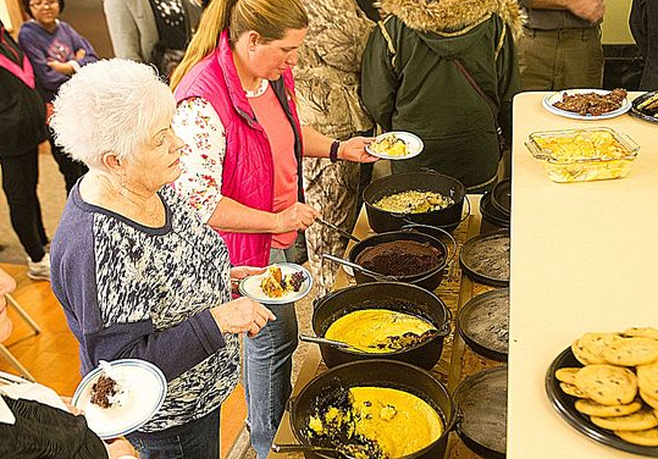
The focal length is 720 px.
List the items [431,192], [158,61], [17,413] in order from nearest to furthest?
[17,413]
[431,192]
[158,61]

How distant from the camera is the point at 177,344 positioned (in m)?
1.58

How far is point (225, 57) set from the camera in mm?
2099

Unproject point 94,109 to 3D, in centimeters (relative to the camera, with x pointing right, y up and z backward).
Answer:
(-49, 25, -150)

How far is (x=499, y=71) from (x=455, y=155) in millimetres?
377

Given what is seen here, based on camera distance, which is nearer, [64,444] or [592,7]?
[64,444]

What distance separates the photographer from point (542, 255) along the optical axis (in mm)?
1425

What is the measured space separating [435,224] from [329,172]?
3.73 feet

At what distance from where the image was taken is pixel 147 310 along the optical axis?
157 cm

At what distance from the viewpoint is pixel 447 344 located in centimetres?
190

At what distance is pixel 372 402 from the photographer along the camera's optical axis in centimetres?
162

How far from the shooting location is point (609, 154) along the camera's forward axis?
1708 mm

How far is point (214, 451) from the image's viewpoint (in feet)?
6.28

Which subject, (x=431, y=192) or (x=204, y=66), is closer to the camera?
(x=204, y=66)

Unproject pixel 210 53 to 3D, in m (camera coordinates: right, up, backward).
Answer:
(-0.35, 0.52, -2.14)

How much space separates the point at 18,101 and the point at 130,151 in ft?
8.58

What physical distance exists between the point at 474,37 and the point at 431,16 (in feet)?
0.63

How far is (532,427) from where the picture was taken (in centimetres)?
106

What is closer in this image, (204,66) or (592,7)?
(204,66)

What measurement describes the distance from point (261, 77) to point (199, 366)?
0.89m

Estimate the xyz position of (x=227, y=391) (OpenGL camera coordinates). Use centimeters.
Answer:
(-26, -41, -186)

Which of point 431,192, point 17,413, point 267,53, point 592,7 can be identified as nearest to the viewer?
point 17,413

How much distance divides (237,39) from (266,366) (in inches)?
40.3
